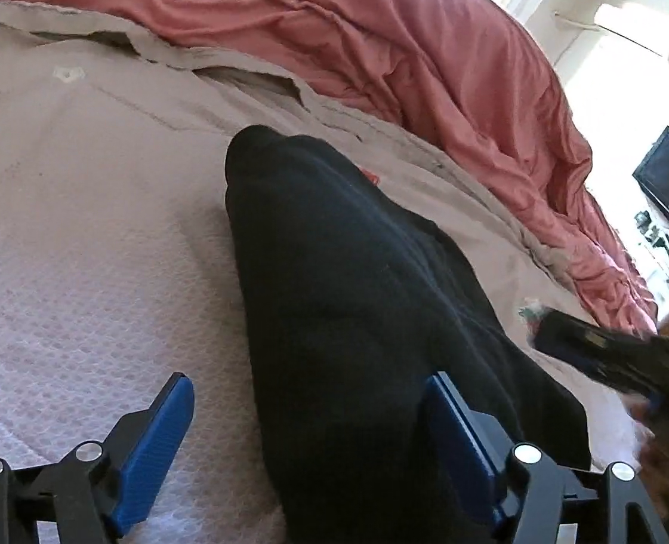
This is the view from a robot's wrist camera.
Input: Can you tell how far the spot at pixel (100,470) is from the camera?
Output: The spot at pixel (100,470) appears at a camera distance of 5.9 cm.
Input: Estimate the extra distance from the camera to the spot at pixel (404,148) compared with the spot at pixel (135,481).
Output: Compared with the spot at pixel (135,481), the spot at pixel (404,148) is farther from the lens by 46.8 cm.
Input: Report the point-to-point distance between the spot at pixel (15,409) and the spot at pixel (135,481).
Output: From the spot at pixel (15,409) to the spot at pixel (135,481) it is 6.7 cm.
